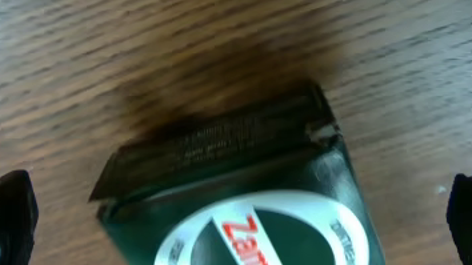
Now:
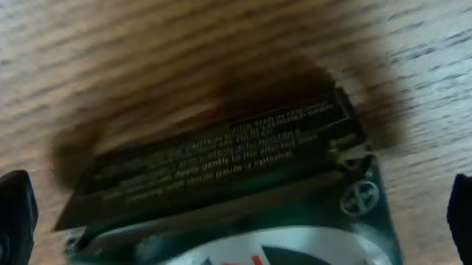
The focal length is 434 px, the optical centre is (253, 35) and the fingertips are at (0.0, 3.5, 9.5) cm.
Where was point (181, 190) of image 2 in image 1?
[189, 167]
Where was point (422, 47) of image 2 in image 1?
[385, 48]
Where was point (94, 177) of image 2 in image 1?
[118, 161]
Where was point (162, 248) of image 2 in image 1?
[174, 212]
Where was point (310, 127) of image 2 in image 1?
[289, 115]
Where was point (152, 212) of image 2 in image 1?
[166, 184]
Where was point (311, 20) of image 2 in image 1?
[292, 29]
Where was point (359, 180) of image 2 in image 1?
[327, 153]
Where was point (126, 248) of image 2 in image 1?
[145, 213]
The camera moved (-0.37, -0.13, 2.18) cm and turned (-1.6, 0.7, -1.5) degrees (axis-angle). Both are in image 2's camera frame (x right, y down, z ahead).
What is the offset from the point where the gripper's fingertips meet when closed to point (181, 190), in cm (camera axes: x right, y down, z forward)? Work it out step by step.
In image 1: (189, 167)
Lens distortion: small
With the camera's turn undone = (189, 167) rotated by (1.6, -0.7, 1.5) degrees = (181, 152)
Disparity in y = 152 − 190 = -38 px
Pixels from centre = 152 − 35 = 117 px
Depth = (focal length × move down − pixels from centre × move ahead) ÷ disparity = (434 × (-0.13) − 117 × 2.18) ÷ (-38) = (-56.42 − 255.06) ÷ (-38) = -311.48 ÷ (-38) = 8.2 cm
Right of the camera = (x − centre x) × depth ÷ focal length = (181 − 253) × 8.2 ÷ 434 = -1.4 cm
Down from the camera = (y − centre y) × depth ÷ focal length = (190 − 35) × 8.2 ÷ 434 = 2.9 cm
Offset = (right, down, depth) − fingertips = (-1.4, 2.9, 8.2) − (0.0, 3.5, 9.5) = (-1.4, -0.6, -1.3) cm
Between the fingers? maybe
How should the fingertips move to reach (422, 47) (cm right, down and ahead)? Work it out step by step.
In image 1: (385, 48)
Lens distortion: small
With the camera's turn undone = (385, 48) rotated by (1.6, -0.7, 1.5) degrees = (379, 39)
Disparity in x = 379 − 422 = -43 px
Pixels from centre = 379 − 253 = 126 px
Depth = (focal length × move right − pixels from centre × move ahead) ÷ disparity = (434 × (-0.37) − 126 × 2.18) ÷ (-43) = (-160.58 − 274.68) ÷ (-43) = -435.26 ÷ (-43) = 10.1 cm
Right of the camera = (x − centre x) × depth ÷ focal length = (422 − 253) × 10.1 ÷ 434 = 3.9 cm
Down from the camera = (y − centre y) × depth ÷ focal length = (47 − 35) × 10.1 ÷ 434 = 0.3 cm
Offset = (right, down, depth) − fingertips = (3.9, 0.3, 10.1) − (0.0, 3.5, 9.5) = (3.9, -3.2, 0.6) cm
Between the fingers? no
